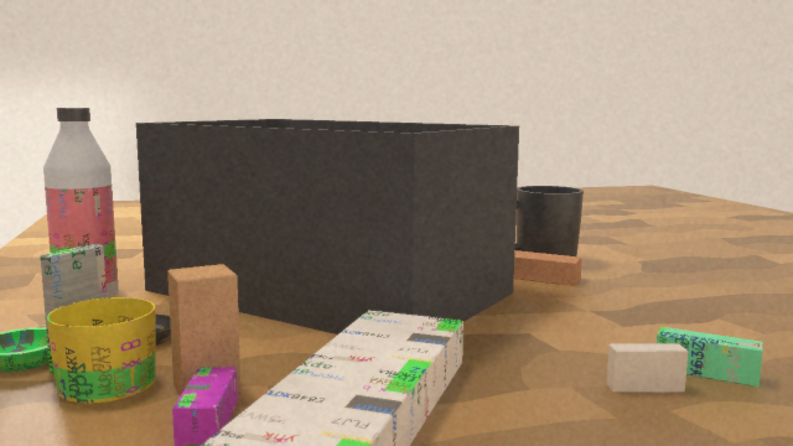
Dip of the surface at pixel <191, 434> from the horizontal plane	90°
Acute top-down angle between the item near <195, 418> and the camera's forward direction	2°
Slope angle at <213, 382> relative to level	0°
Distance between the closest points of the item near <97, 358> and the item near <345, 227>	13.9 cm
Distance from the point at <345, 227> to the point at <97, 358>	21.5 cm
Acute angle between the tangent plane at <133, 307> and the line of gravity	1°
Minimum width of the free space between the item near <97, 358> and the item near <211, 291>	1.4 cm
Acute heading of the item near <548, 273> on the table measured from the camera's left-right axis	26°
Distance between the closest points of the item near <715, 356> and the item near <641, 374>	2.2 cm
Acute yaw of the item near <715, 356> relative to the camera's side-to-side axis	28°
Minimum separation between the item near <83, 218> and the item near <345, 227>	2.6 cm
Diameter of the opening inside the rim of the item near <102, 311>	6.8 cm
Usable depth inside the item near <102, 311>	4.5 cm
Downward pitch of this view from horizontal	10°
